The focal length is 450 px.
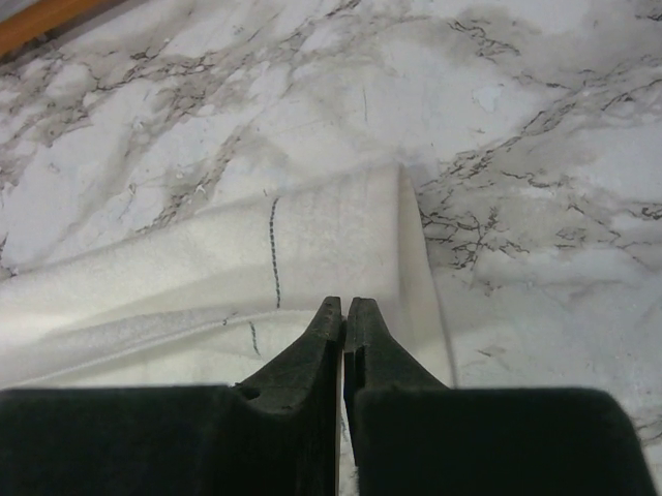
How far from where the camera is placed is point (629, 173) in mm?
204

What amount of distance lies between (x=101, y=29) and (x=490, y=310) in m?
0.334

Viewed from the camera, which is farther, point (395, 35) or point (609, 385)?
point (395, 35)

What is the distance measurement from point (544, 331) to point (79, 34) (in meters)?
0.379

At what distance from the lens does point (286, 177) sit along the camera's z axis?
0.278m

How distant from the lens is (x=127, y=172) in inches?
12.91

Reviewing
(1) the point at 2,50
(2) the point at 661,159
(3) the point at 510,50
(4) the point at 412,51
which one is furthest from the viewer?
(1) the point at 2,50

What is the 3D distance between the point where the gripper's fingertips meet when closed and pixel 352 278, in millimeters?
94

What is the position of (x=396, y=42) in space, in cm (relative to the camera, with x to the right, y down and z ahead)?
(3.7, -11.6, 25.1)

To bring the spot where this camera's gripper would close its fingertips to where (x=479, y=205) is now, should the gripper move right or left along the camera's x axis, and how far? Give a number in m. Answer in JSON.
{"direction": "right", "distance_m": 0.072}

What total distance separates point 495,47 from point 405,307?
5.77 inches

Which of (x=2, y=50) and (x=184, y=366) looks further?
(x=2, y=50)

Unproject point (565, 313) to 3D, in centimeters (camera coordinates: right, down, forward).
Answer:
(11.8, 3.3, 21.5)

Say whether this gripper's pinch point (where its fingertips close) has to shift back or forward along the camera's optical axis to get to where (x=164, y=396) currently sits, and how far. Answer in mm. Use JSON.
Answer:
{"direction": "back", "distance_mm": 114}

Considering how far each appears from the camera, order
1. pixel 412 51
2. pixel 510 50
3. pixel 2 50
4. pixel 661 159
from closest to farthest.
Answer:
pixel 661 159, pixel 510 50, pixel 412 51, pixel 2 50

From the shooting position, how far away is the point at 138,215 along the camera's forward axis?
12.76 inches

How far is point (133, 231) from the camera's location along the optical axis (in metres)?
0.325

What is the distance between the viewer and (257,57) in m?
0.288

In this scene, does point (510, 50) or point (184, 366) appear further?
point (184, 366)

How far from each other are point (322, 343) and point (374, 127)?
18.1 cm

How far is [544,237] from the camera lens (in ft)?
0.719

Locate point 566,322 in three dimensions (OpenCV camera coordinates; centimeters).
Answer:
(11.8, 3.8, 21.5)

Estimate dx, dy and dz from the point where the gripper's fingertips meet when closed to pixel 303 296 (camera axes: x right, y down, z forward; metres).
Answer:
(-0.022, 0.008, 0.110)

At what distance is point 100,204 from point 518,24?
0.980 feet

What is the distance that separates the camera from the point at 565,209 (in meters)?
0.215

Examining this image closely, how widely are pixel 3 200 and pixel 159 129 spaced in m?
0.162

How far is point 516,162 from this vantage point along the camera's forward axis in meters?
0.225
